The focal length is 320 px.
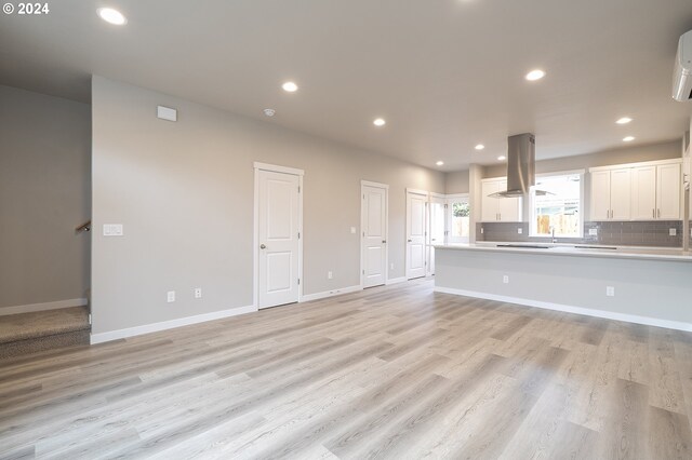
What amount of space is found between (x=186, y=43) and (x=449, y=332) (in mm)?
4023

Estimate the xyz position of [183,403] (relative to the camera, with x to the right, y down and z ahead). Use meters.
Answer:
(-1.16, 1.24, 2.26)

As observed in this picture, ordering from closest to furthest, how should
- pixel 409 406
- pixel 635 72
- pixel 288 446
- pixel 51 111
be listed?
1. pixel 288 446
2. pixel 409 406
3. pixel 635 72
4. pixel 51 111

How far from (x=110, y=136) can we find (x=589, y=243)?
325 inches

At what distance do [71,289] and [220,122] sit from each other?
2.98 m

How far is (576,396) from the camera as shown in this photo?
7.68 feet

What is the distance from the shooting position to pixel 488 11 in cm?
233

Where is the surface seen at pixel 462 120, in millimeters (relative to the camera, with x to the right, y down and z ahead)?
(1726, -1630, 4691)

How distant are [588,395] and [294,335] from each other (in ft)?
9.00

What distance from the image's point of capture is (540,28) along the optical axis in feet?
8.30

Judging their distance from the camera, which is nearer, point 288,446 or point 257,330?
point 288,446

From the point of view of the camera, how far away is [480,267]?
223 inches

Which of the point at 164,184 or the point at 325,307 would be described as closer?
the point at 164,184

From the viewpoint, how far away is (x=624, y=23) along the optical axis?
2.44 m

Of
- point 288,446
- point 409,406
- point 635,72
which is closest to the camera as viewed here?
point 288,446

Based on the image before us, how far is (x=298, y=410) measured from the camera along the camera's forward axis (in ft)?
7.07

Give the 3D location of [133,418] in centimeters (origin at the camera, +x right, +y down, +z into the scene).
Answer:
(-140, 124, 207)

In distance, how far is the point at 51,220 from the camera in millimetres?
4055

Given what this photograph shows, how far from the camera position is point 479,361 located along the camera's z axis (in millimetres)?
2955

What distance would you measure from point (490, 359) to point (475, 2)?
2.98m

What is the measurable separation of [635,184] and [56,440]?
8.27 m

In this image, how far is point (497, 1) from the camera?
2.23 meters

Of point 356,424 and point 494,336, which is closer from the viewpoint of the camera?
point 356,424
